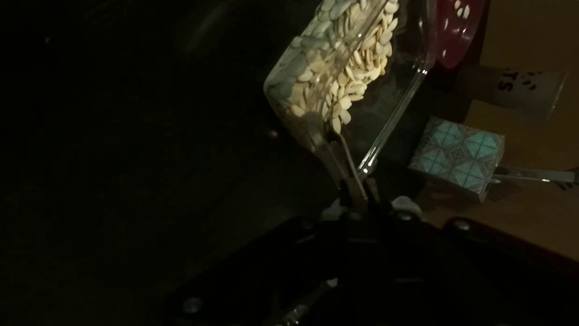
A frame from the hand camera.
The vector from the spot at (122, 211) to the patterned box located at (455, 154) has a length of 0.55 m.
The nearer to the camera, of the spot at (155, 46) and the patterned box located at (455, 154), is the spot at (155, 46).
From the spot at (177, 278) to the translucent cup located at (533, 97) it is 0.65 m.
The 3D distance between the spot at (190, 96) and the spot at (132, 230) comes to 0.10 m.
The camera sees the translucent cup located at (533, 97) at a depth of 0.60 m.
